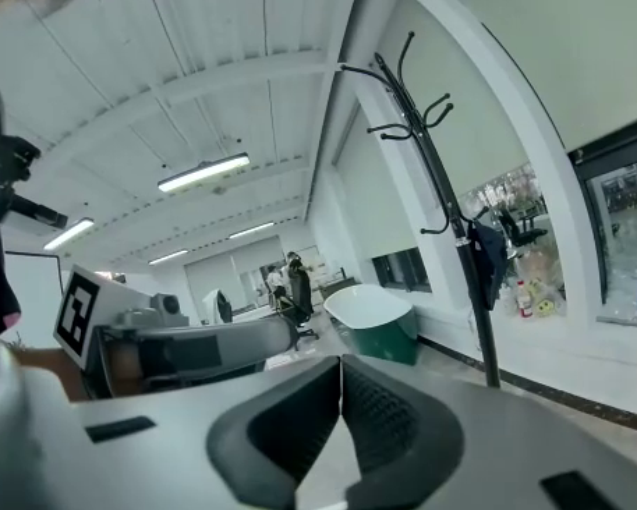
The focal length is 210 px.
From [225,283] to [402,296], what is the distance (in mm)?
3802

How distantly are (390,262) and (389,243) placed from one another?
0.63m

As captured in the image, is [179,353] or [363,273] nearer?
[179,353]

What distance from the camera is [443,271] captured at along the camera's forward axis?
133.1 cm

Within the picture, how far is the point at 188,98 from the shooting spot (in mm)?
1420

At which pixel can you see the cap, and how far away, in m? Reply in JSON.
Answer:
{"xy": [485, 254], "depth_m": 0.536}

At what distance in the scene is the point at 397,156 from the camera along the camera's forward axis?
1434mm

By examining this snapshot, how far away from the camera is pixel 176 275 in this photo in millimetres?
4574

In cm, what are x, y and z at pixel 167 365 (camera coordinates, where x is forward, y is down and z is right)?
(11.8, 7.4, -10.3)

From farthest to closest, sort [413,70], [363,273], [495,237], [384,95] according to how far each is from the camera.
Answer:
[363,273] > [384,95] > [413,70] > [495,237]

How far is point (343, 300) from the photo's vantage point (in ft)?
7.66

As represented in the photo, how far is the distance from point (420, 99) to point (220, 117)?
2.03 metres

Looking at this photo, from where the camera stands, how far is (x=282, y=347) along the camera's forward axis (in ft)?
0.48

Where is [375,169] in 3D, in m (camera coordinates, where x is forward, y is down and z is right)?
(2.105, -0.925, 0.602)

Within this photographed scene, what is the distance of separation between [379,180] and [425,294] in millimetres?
1294

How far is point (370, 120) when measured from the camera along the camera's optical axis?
161.0 centimetres

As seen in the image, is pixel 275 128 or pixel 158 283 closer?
pixel 275 128

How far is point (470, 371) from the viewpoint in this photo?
1.16 metres
